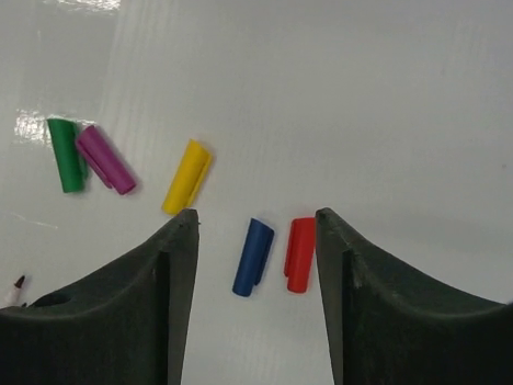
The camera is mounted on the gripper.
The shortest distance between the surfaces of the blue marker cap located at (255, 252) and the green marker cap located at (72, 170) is 0.094 metres.
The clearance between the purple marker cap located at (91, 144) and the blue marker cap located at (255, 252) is 0.066 metres.
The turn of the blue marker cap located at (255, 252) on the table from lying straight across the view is 75°.
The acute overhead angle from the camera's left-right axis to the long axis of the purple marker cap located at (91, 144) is 53°.
